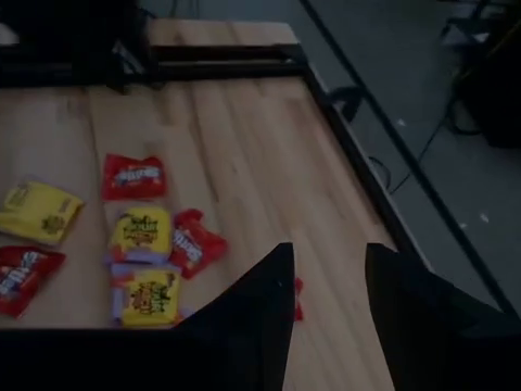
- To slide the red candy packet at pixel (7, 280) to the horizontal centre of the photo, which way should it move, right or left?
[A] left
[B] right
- [B] right
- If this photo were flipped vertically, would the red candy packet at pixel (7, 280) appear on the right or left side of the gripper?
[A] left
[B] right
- [A] left
